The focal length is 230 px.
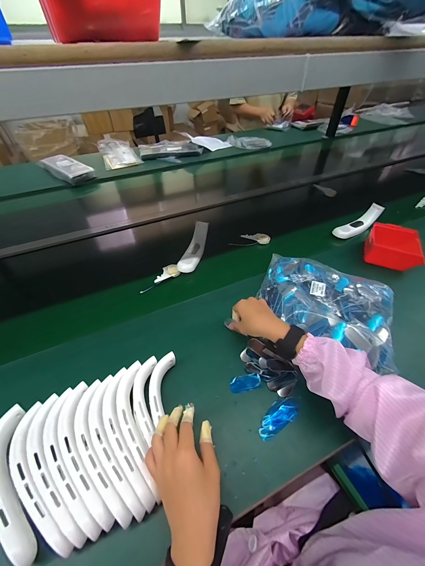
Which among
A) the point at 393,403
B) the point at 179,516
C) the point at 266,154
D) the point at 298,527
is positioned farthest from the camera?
the point at 266,154

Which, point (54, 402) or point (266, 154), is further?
point (266, 154)

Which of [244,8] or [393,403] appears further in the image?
[244,8]

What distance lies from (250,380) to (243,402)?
3.9 cm

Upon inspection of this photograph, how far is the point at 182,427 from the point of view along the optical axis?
1.041 ft

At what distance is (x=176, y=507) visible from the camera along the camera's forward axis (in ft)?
0.879

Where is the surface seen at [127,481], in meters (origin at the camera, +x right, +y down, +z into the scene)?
(-0.114, 0.266, 0.312)

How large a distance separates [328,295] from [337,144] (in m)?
2.064

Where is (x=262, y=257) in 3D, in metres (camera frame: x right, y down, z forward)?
(0.161, -0.083, 0.744)

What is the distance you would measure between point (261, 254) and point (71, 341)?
582 millimetres

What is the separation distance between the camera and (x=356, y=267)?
68.7 centimetres

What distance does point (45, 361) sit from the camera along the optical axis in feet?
1.714

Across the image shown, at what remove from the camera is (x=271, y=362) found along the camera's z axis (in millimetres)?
443

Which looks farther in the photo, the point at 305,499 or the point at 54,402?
the point at 305,499

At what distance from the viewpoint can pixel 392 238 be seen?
656 mm

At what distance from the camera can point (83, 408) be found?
1.229 ft

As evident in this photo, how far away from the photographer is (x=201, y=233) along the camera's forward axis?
2.385ft

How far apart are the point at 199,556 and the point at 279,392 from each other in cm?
24.4

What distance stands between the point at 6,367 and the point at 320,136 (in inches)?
70.75

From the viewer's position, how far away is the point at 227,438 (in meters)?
0.382

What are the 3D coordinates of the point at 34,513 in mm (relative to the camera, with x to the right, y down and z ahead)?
(-223, 288, 291)

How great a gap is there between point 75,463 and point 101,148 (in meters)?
1.366

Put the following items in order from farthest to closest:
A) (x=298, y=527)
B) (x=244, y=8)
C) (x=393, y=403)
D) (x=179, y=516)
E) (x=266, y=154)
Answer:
(x=266, y=154), (x=244, y=8), (x=298, y=527), (x=393, y=403), (x=179, y=516)
